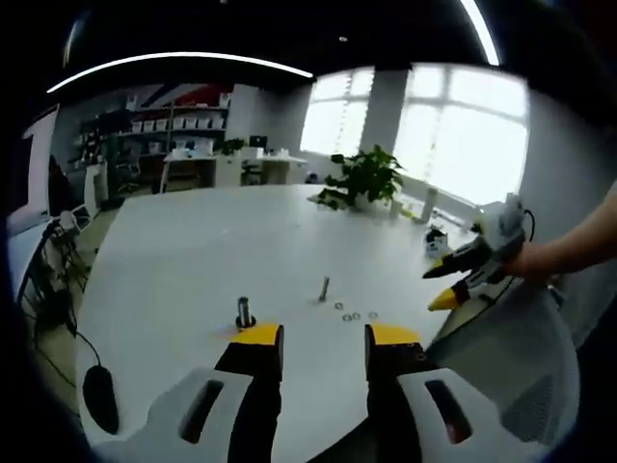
[request] quick check: point (x=306, y=195) or the stud at pixel (x=324, y=288) closer to cam?
[reply] The stud at pixel (x=324, y=288).
[request] I want to know how far the potted plant at pixel (x=362, y=178) is from the camera.
[reply] 98.6 cm.
[request] How far off is the white table at pixel (x=193, y=251) from whoever took this picture?
[reply] 47.1 cm.
[request] What's the z-distance of point (x=373, y=96) from the camera?
[reply] 274.2 cm.
[request] Estimate the camera's range to point (x=313, y=188).
[reply] 139.2 cm.
